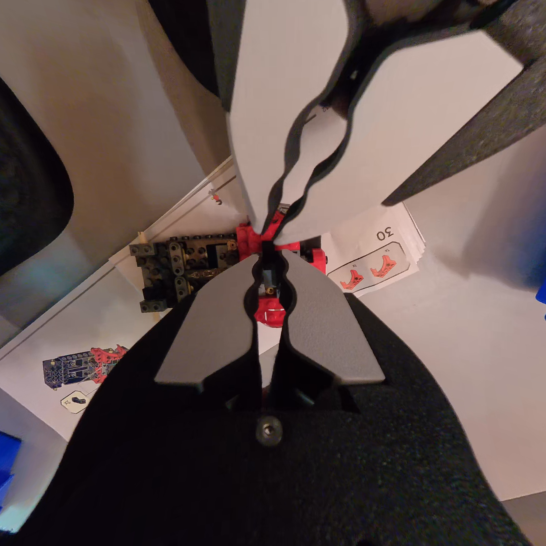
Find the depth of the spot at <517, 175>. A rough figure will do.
About 15 centimeters
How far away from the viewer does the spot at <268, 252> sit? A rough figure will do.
About 14 centimeters
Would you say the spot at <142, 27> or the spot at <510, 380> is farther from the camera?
The spot at <510, 380>
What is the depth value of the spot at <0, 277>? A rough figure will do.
About 18 centimeters
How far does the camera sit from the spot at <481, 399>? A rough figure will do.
About 20 centimeters
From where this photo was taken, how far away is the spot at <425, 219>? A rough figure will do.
About 16 centimeters
